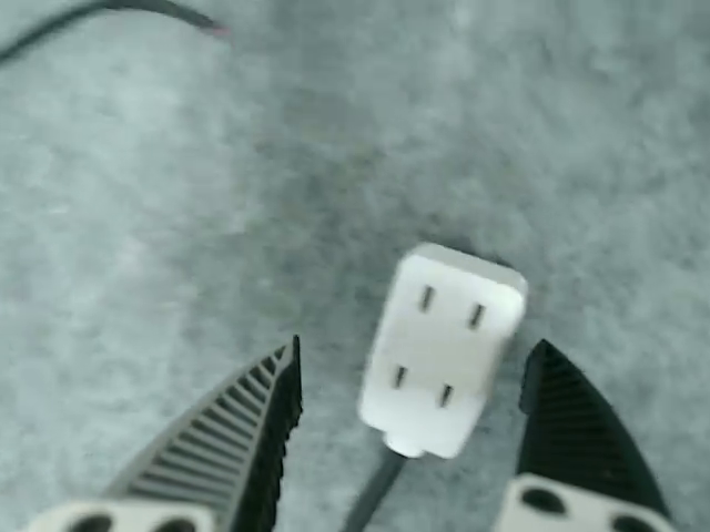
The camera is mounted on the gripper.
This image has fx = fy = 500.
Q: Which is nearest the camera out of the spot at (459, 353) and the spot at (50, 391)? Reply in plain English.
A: The spot at (459, 353) is closer.
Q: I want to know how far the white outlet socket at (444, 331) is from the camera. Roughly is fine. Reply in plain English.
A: Close to 12cm.
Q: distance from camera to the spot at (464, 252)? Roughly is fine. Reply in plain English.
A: 13cm from the camera.
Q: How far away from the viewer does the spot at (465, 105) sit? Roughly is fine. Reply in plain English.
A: It's 12cm away.
